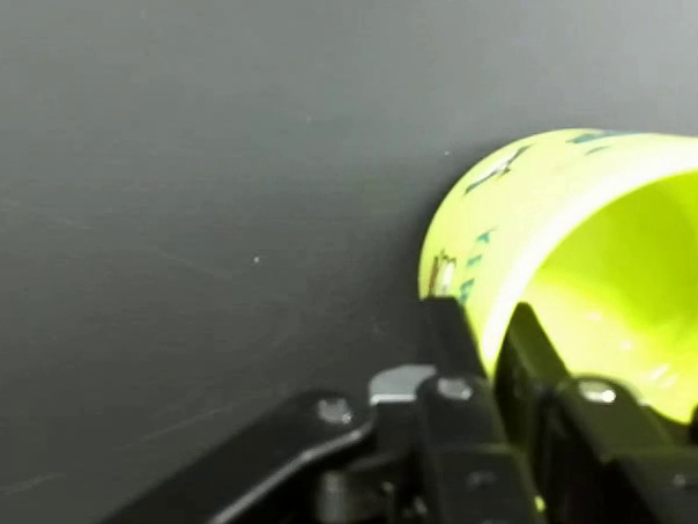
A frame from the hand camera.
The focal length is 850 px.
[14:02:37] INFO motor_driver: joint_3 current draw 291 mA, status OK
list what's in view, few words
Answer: yellow-green cup, black gripper, dark grey surface
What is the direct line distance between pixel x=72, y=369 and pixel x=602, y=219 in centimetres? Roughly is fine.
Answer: About 16 cm
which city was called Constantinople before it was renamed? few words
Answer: Istanbul
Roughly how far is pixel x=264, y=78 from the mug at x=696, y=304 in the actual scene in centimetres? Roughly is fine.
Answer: About 13 cm
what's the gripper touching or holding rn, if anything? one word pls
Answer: Cup
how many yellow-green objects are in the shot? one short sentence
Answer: There is one.
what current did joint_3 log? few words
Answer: 291 mA
